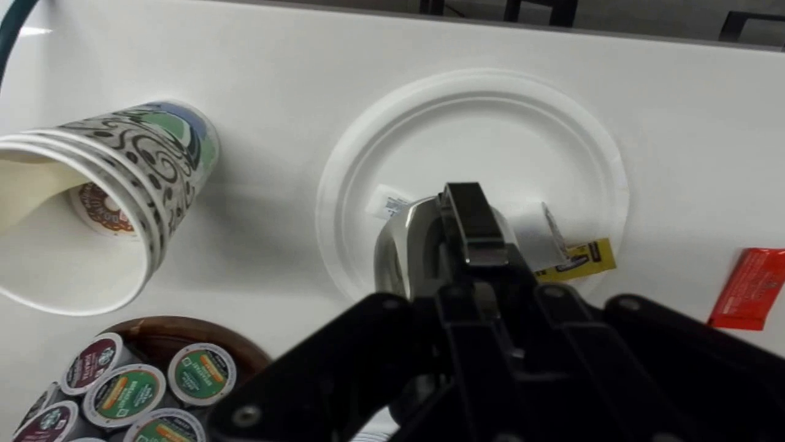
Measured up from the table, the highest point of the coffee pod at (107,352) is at 3.0 inches.
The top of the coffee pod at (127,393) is 3.9 inches above the table.
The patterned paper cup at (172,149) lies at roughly 10.0 inches from the camera.
